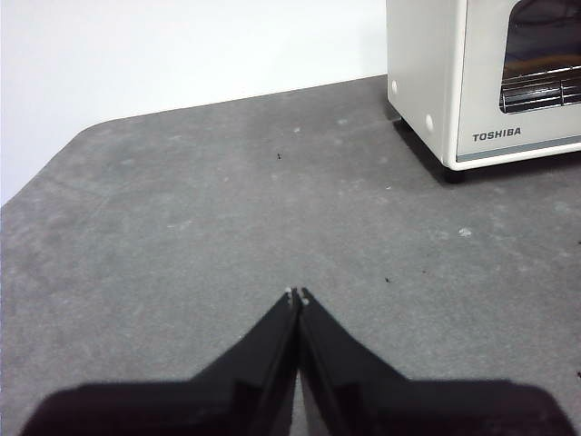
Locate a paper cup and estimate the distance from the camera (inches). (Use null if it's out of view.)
null
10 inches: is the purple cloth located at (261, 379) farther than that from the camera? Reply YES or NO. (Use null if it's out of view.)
null
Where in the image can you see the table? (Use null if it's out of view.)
(227, 218)
